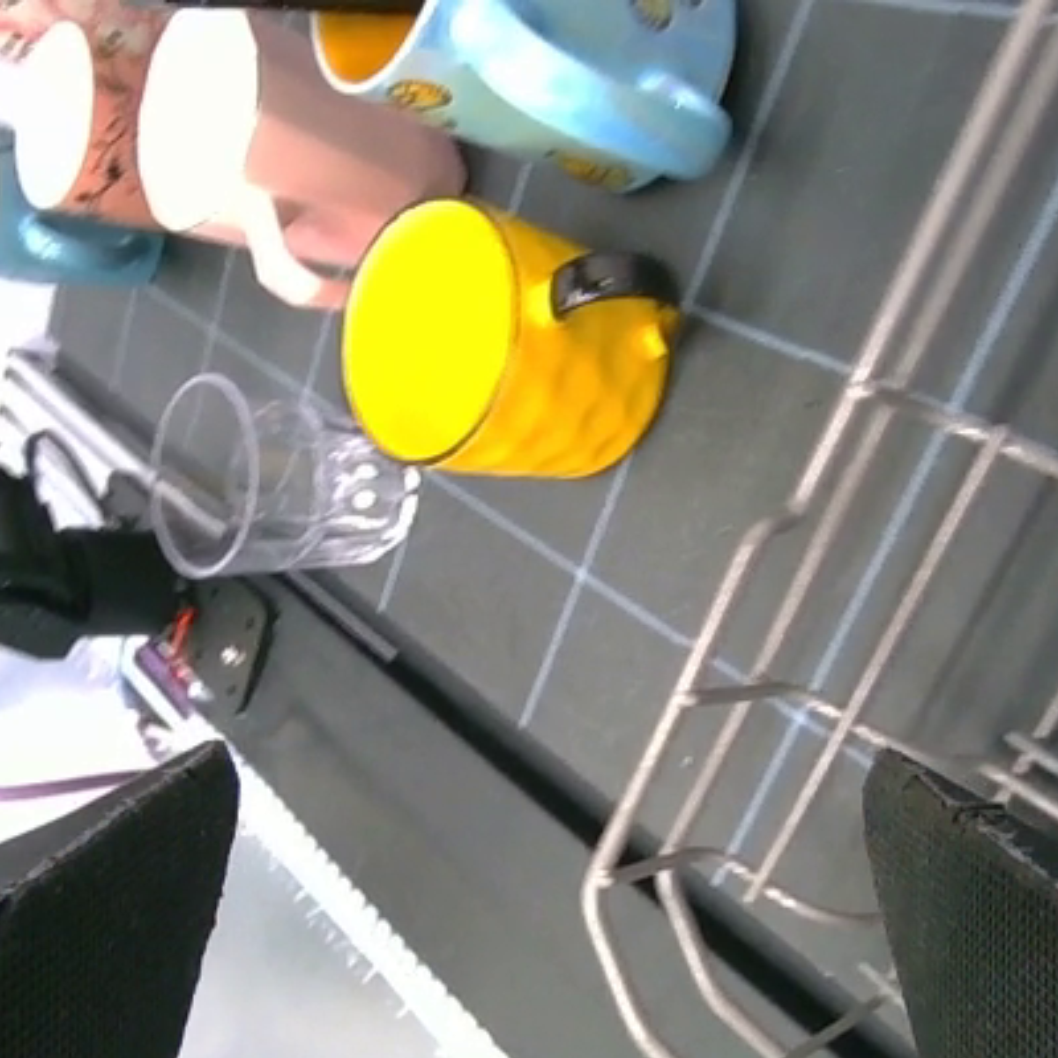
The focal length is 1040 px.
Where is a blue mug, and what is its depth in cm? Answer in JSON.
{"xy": [591, 85], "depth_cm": 28.2}
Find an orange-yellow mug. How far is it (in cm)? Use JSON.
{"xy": [506, 345], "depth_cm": 31.5}
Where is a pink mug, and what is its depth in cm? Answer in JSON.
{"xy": [273, 165], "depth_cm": 36.7}
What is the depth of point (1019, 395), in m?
0.295
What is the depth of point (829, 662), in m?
0.337
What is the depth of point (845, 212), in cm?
32.9
